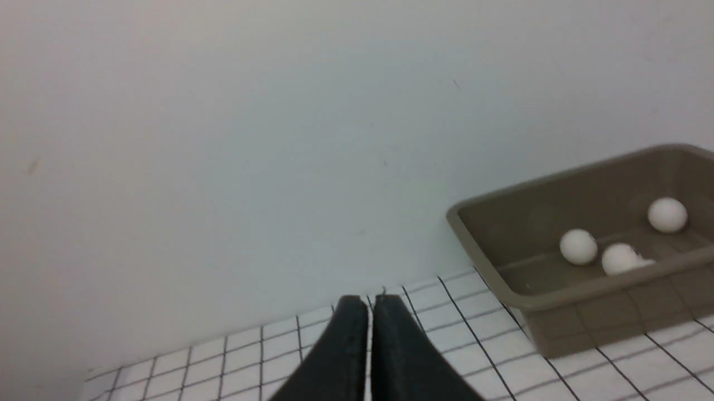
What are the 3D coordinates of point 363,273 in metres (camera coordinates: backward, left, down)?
(-0.619, -0.005, 0.083)

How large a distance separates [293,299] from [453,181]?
9.52 inches

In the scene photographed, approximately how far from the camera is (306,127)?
0.526 m

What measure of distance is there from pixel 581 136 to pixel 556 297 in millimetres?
250

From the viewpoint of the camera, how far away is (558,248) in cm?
61.5

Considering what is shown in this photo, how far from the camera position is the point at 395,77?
516 mm

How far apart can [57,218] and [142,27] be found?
0.735 feet

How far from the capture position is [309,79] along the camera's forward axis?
504mm

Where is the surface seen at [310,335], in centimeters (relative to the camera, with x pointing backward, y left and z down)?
(-59.4, 5.7, 15.2)

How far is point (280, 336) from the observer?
60.7 centimetres

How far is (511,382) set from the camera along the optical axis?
0.456 m

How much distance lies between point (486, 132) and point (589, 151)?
0.133 meters

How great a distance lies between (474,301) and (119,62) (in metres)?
0.444

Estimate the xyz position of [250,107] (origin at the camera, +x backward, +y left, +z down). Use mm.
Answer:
(-509, 110, -101)

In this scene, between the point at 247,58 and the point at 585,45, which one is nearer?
the point at 247,58

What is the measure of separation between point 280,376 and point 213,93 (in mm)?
303

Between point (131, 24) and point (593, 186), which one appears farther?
point (593, 186)

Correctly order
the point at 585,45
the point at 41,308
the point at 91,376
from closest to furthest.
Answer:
the point at 585,45 → the point at 41,308 → the point at 91,376

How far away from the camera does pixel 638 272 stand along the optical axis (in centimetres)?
41.1

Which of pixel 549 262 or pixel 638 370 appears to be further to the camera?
pixel 549 262

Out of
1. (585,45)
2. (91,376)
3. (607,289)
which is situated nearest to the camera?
(607,289)

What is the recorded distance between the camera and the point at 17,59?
0.460 meters

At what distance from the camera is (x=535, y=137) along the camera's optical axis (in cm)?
57.2
